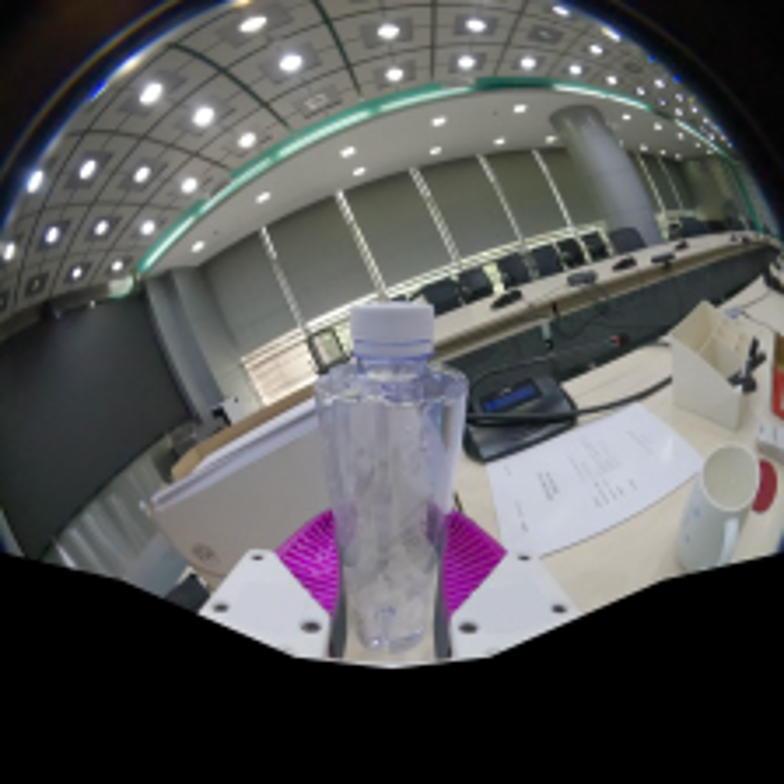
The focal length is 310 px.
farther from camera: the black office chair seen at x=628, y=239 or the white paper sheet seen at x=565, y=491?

black office chair

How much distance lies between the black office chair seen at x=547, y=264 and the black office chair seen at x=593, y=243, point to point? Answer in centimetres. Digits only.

138.9

